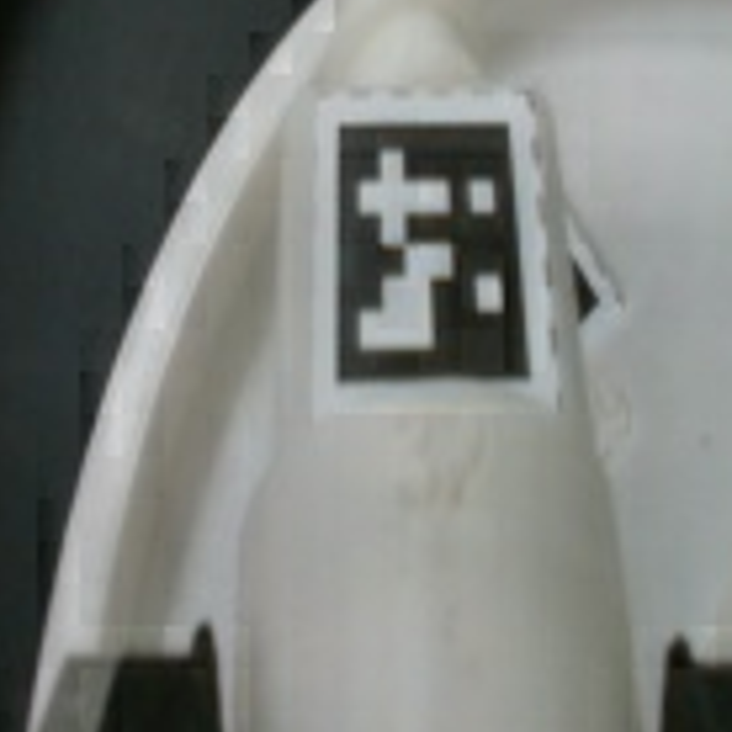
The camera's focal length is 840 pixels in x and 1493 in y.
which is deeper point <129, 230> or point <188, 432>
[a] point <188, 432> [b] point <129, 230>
b
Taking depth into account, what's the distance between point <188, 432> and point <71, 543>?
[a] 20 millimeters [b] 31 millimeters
a
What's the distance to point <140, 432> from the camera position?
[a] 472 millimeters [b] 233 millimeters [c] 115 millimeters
c
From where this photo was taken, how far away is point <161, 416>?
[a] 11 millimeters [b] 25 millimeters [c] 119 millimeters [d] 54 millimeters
c
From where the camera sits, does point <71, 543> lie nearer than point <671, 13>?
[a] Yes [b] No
a
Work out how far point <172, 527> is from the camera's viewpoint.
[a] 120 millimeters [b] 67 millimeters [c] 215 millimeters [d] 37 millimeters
a
